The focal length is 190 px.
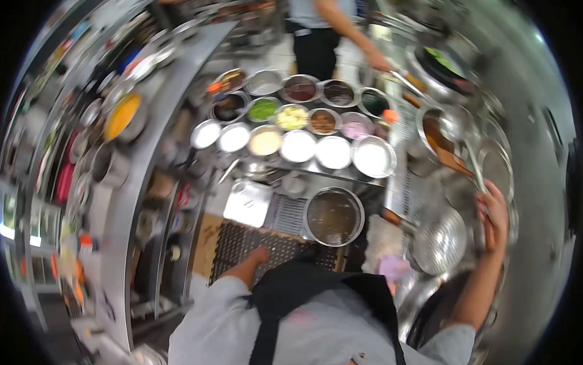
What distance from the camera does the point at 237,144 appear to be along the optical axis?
2.123ft

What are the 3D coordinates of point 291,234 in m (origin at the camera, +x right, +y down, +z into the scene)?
(0.000, 0.359, 1.287)

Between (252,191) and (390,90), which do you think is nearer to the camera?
(390,90)

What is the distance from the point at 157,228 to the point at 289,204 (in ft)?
2.971

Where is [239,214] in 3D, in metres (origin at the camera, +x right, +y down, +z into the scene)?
(-0.292, 0.175, 1.025)

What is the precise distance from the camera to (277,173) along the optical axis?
98.9 centimetres

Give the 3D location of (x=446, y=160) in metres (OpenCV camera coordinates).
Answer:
(0.372, -0.055, 0.342)

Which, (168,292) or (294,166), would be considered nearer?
(294,166)

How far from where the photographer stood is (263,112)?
0.690 meters

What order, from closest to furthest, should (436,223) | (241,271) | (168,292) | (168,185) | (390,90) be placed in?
(241,271) → (436,223) → (390,90) → (168,185) → (168,292)

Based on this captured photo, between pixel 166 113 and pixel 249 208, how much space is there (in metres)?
0.668

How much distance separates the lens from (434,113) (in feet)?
1.644

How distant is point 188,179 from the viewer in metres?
1.013

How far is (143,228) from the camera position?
0.783 meters

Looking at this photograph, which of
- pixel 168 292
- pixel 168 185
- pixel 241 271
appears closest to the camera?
pixel 241 271

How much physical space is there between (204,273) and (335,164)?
1.243 metres

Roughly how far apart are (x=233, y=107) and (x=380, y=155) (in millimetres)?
566

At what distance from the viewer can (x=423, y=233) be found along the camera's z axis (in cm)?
55.8

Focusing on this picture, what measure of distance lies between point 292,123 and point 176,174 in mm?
673

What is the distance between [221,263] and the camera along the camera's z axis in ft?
4.022

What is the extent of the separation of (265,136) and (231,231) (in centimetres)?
86.0

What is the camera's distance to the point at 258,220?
100.8 centimetres

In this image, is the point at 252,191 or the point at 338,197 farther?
the point at 252,191
